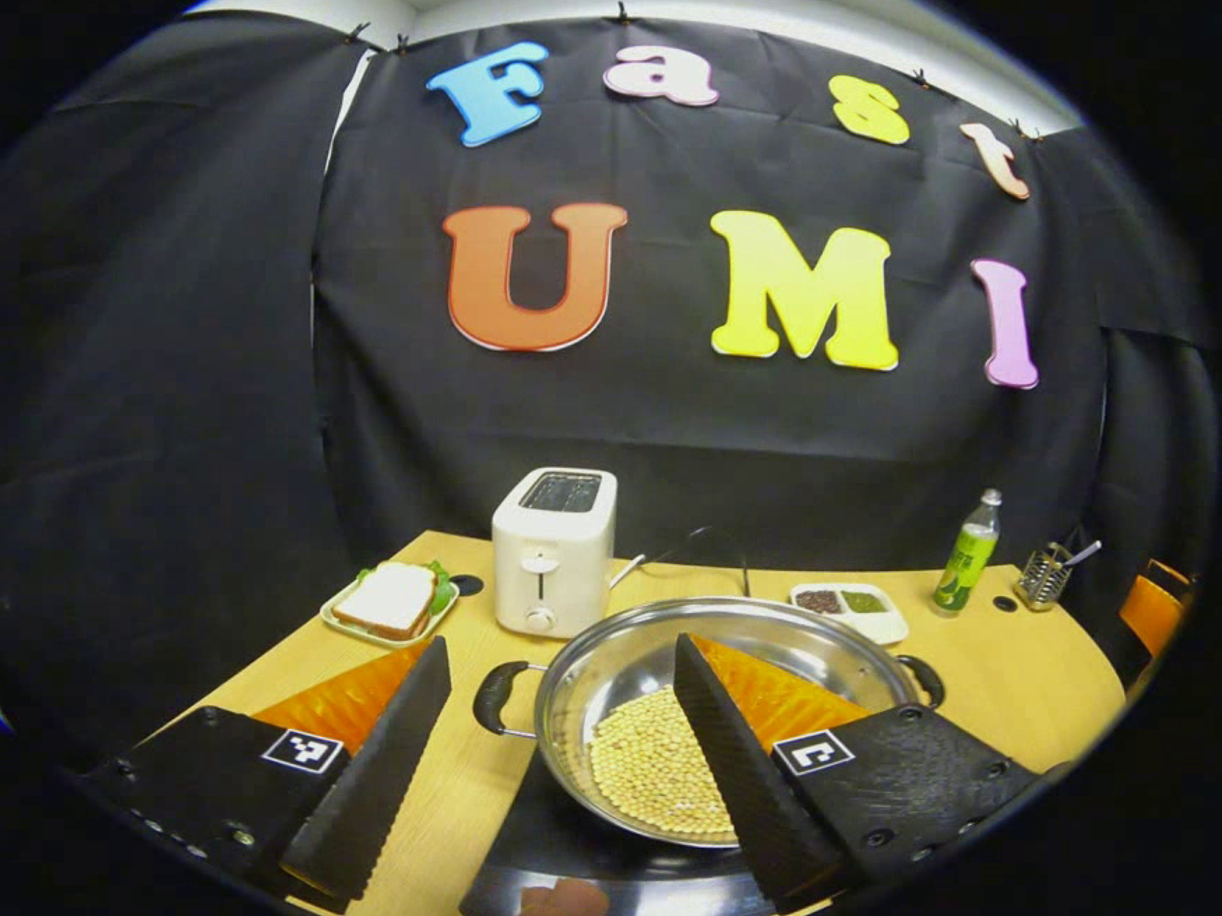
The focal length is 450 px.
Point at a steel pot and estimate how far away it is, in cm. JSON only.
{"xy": [749, 626], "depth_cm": 35.0}
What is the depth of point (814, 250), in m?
0.633
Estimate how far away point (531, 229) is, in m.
0.665
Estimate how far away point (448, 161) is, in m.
0.628
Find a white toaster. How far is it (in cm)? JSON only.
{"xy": [556, 514], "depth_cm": 46.1}
